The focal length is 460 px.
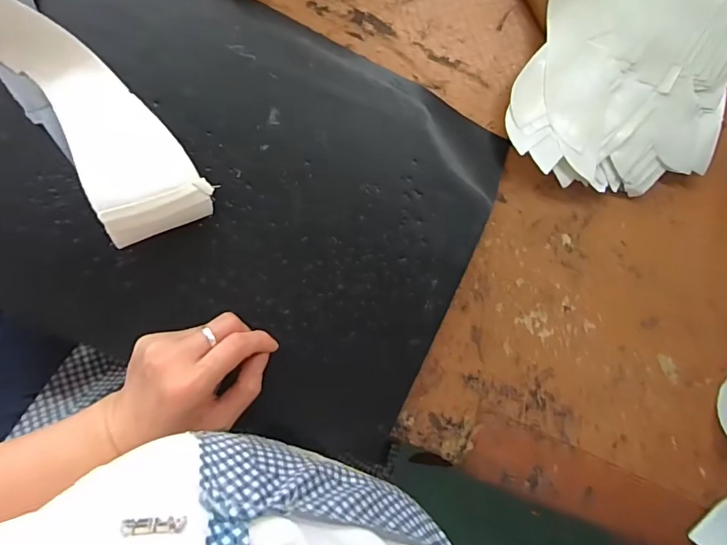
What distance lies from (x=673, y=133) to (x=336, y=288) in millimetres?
363

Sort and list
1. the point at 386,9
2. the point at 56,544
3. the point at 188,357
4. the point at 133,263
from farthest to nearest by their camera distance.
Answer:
the point at 386,9, the point at 133,263, the point at 188,357, the point at 56,544

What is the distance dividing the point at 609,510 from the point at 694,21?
1.564 ft

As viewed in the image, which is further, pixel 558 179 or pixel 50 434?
pixel 558 179

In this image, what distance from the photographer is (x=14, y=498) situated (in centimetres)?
30.2

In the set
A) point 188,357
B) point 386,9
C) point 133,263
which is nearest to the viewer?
point 188,357

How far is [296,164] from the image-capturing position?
0.39m

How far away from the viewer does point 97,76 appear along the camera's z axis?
0.35 m

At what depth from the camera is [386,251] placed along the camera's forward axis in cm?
39.7

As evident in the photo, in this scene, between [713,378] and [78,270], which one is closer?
[78,270]

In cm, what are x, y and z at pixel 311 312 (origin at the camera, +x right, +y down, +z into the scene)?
(-4.2, 3.2, 38.6)

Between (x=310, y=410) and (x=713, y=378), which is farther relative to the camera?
(x=713, y=378)

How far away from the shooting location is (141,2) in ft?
1.20

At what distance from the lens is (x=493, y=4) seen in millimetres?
430

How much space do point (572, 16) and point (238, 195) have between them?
0.35 meters

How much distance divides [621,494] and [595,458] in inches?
1.54

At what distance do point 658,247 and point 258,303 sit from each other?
15.28 inches

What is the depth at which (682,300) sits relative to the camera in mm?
445

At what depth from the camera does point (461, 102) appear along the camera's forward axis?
424 millimetres

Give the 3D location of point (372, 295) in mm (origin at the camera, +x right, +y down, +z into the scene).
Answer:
(9, 19, 395)

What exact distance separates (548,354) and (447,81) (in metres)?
0.28

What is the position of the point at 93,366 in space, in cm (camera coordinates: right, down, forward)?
(-26.7, 9.1, 47.5)

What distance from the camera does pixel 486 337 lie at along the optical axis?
0.43 metres
